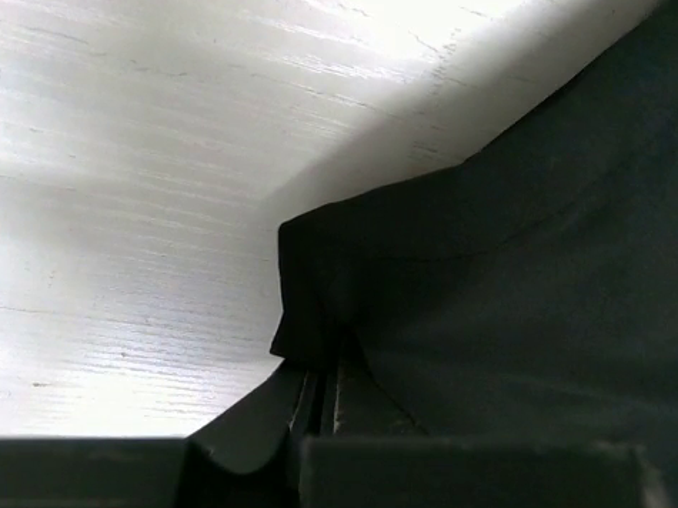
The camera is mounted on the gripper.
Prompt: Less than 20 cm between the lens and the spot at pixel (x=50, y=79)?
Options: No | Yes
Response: Yes

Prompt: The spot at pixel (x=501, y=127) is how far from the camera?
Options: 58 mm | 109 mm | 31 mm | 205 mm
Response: 109 mm

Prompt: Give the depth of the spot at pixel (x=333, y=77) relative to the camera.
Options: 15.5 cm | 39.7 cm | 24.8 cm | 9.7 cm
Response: 9.7 cm

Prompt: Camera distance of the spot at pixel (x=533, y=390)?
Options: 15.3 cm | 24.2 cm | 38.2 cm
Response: 15.3 cm

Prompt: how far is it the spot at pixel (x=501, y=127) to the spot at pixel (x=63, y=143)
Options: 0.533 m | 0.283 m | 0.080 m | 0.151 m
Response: 0.080 m

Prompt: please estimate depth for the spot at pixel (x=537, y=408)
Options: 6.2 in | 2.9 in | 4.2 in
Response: 6.2 in

